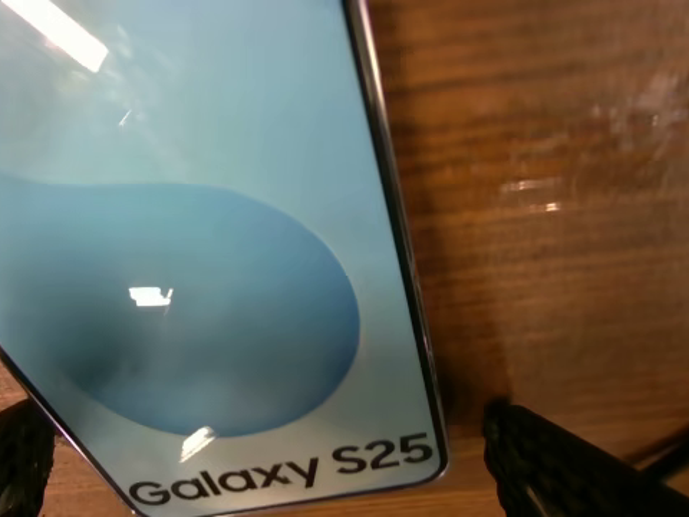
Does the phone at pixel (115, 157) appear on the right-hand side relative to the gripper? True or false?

false

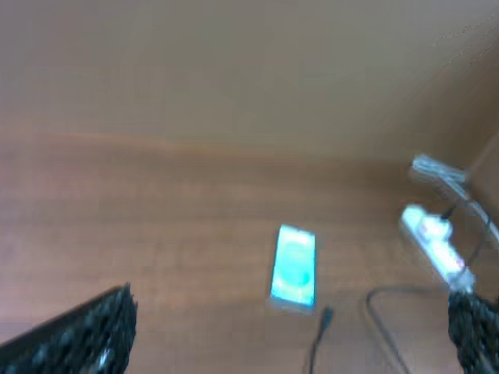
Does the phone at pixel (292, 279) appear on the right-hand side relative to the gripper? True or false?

false

